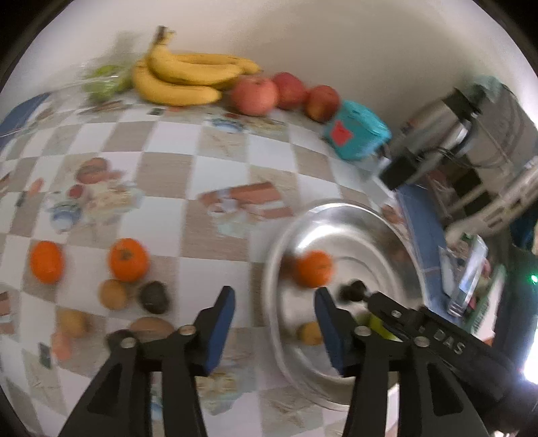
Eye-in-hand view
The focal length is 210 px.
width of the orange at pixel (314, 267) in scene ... 3.6 cm
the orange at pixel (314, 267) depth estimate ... 18.4 cm
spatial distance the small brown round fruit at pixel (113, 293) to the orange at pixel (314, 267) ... 17.5 cm
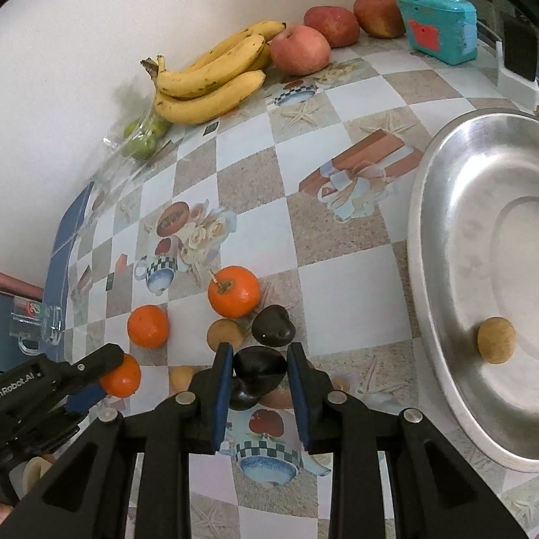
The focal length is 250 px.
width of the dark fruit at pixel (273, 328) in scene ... 2.5 cm
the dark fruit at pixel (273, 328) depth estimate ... 15.3 cm
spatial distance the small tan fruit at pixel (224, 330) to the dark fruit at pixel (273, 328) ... 3.6 cm
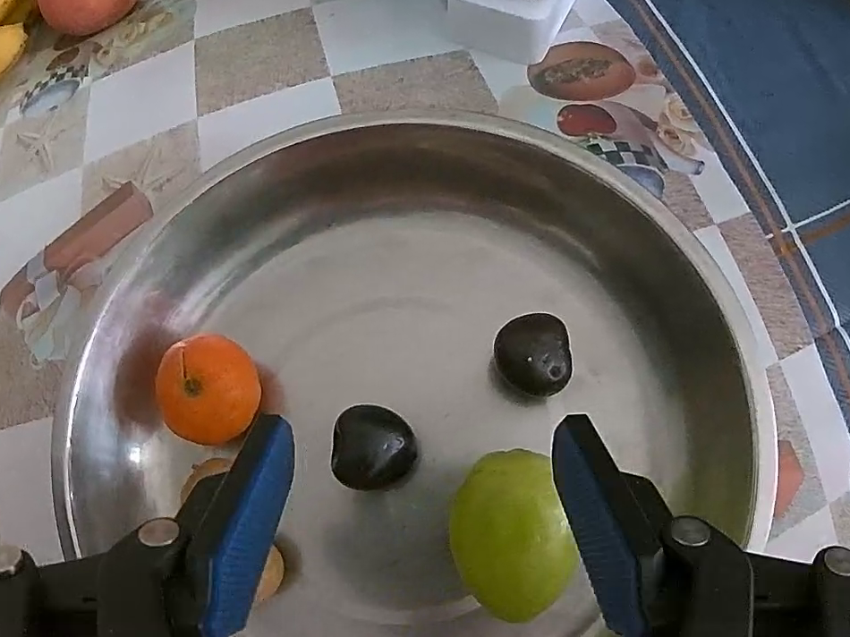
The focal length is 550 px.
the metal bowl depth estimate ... 20.1 cm
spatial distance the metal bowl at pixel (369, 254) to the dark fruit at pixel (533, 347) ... 7.1 cm
